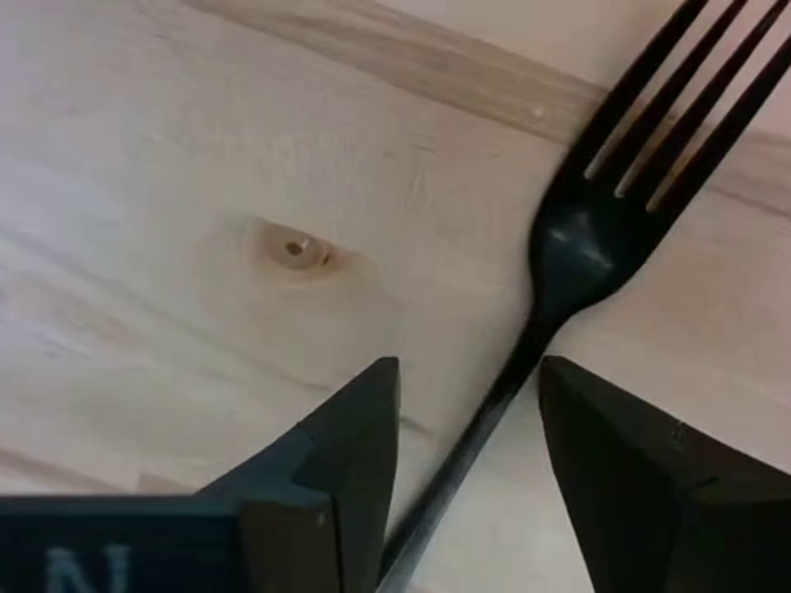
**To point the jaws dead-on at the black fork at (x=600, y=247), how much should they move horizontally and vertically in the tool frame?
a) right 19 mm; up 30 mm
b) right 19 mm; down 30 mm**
a)

